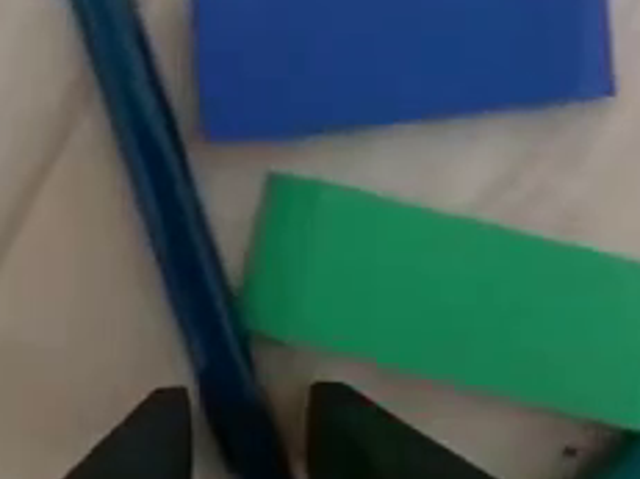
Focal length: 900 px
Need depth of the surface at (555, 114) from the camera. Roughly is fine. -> 114 millimeters
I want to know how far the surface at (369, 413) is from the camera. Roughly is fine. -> 98 millimeters
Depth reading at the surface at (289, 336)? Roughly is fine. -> 106 millimeters
